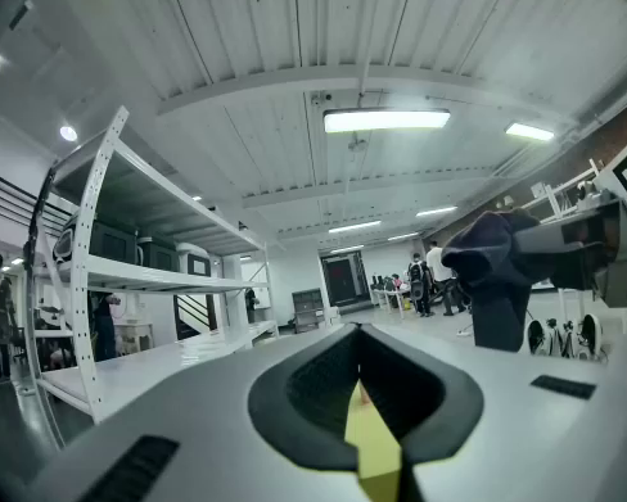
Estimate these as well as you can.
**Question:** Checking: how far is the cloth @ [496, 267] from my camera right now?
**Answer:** Depth: 0.14 m.

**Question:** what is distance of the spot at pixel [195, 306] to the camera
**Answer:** Somewhere near 4.80 m.

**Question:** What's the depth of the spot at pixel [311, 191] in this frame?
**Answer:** Close to 2.99 m.

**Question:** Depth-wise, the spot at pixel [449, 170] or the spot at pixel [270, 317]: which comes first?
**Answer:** Pretty sure it's the spot at pixel [449, 170].

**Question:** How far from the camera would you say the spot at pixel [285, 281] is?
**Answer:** 5.77 m, roughly.

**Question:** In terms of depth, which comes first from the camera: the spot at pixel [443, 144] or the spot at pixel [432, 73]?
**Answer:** I'd say the spot at pixel [432, 73].

